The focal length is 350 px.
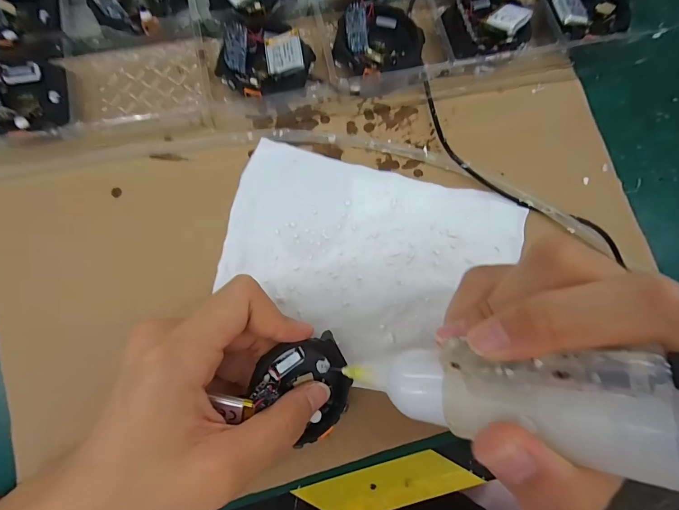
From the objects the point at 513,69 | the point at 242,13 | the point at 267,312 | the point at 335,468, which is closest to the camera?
the point at 267,312

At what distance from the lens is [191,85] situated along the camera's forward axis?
0.21 meters

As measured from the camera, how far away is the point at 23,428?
0.582 ft

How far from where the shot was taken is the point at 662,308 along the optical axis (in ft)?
0.27

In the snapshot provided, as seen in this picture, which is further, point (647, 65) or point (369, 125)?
point (647, 65)

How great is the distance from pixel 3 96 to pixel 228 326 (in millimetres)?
190

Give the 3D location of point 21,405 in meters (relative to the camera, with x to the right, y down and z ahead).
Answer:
(-0.166, 0.079, 0.180)

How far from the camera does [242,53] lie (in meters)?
0.20

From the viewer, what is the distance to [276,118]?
21.5cm

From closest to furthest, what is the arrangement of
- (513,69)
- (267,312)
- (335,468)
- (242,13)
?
(267,312) < (335,468) < (242,13) < (513,69)

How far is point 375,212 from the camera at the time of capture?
20.8cm

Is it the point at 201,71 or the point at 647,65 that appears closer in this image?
the point at 201,71

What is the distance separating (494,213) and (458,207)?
0.02 metres

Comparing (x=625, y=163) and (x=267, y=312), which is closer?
(x=267, y=312)

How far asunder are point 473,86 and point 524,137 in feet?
0.16

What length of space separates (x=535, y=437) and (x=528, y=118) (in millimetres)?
208

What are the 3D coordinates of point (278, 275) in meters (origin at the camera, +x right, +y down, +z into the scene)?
(-0.034, 0.011, 0.197)

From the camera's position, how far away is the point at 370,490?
0.619ft

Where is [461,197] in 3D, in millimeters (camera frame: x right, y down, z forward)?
(72, -34, 212)

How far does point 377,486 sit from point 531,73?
0.873 ft

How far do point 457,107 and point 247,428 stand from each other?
217 mm

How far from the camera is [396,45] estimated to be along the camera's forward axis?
222 millimetres

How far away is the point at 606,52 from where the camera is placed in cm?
24.1
